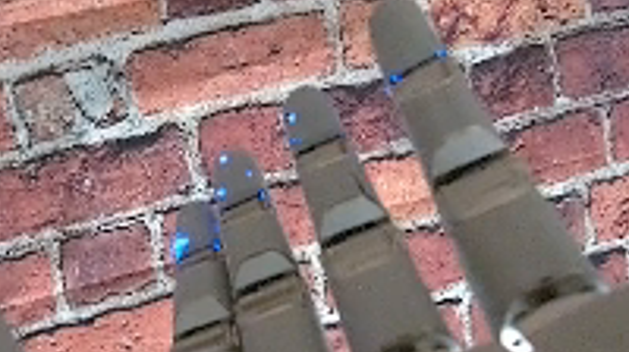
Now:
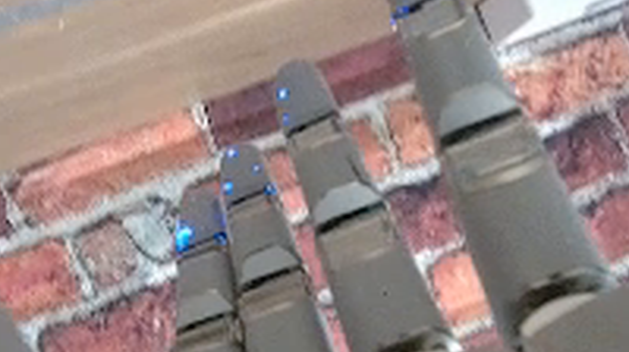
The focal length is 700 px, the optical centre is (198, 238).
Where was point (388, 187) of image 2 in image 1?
[329, 84]
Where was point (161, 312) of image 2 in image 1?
[93, 173]
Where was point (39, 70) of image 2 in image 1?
out of view
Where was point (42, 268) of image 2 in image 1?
out of view
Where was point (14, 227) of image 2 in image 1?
out of view
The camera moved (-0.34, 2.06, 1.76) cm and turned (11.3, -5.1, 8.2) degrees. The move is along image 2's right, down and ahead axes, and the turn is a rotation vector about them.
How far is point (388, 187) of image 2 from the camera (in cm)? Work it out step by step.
Same point in image 1: (329, 84)
Lens distortion: small, but non-square pixels can throw off triangulation
Depth by eye ≈ 64.5 cm
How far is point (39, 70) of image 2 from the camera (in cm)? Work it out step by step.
Same point in image 1: out of view, so can't triangulate
Depth by eye ≈ 45.3 cm
